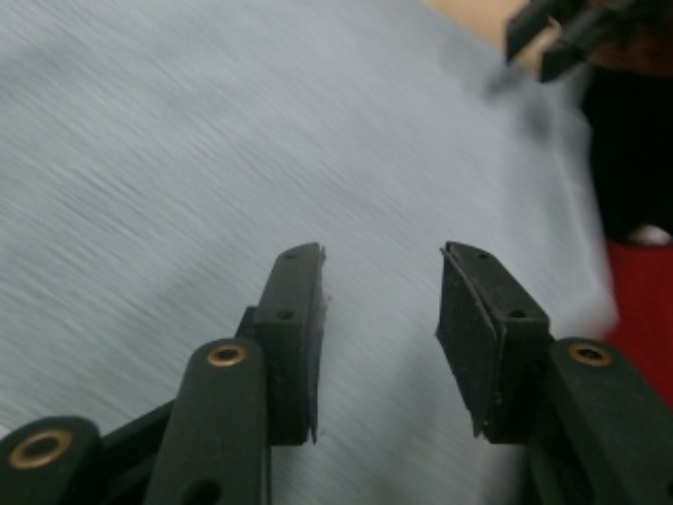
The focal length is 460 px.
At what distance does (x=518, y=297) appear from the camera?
0.08 m

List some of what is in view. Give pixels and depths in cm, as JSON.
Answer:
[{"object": "towel", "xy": [154, 158], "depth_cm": 17.4}]

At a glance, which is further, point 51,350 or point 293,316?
point 51,350

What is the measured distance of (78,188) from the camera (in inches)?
6.07

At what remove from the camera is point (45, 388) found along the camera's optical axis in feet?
0.40

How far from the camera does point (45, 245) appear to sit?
13.9 cm

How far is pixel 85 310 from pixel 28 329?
0.048ft

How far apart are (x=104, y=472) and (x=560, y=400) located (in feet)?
0.21

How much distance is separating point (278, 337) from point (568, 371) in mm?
45

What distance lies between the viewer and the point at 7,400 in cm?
11.3

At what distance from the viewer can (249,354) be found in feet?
0.23

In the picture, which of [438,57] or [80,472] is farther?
[438,57]

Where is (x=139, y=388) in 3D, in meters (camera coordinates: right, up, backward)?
(-0.055, -0.038, -0.127)

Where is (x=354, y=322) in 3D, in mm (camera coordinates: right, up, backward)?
(7, -26, -170)

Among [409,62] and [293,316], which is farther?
[409,62]

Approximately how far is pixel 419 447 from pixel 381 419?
0.02 m

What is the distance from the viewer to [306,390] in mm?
77

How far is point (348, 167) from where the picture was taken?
218 millimetres
